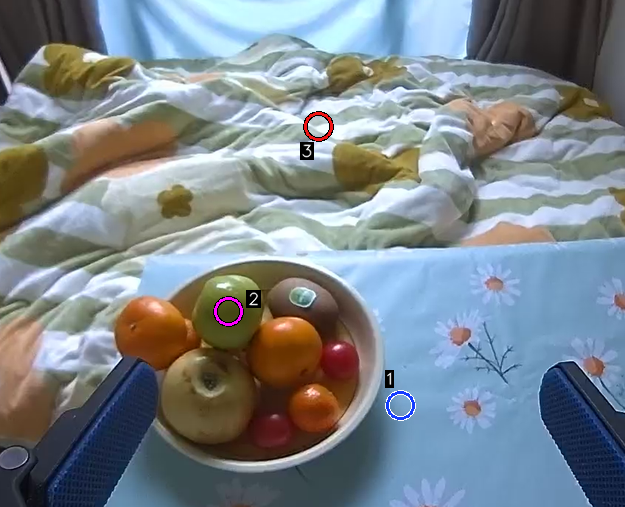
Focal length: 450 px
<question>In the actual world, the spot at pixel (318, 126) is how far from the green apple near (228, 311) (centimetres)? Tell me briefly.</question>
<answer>Around 77.9 cm.</answer>
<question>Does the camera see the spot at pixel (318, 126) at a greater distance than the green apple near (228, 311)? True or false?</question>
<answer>True.</answer>
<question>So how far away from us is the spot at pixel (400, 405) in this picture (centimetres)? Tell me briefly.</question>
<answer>It's about 34.6 cm away.</answer>
